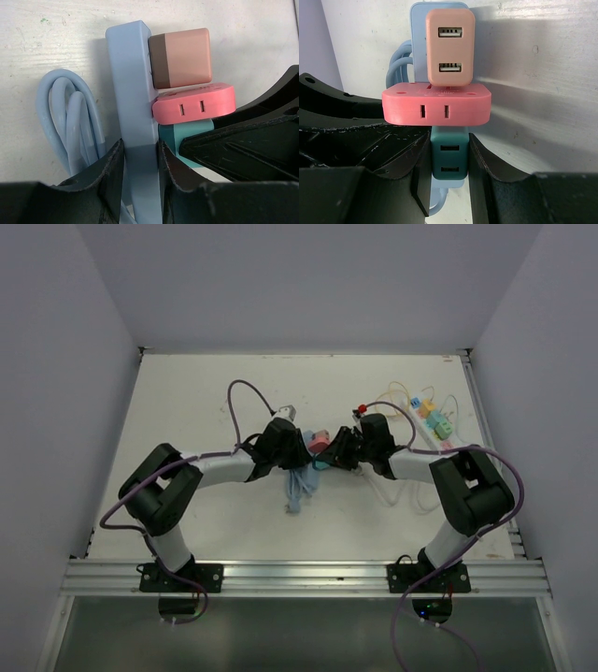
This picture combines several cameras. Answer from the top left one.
(1) Can you measure the socket @ x=133, y=84 to the tan USB block @ x=184, y=56? Roughly is fine. Spell it out.
Solution: four centimetres
(2) Grasp planning: width of the tan USB block @ x=184, y=56? Roughly is fine. Spell it out.
Solution: four centimetres
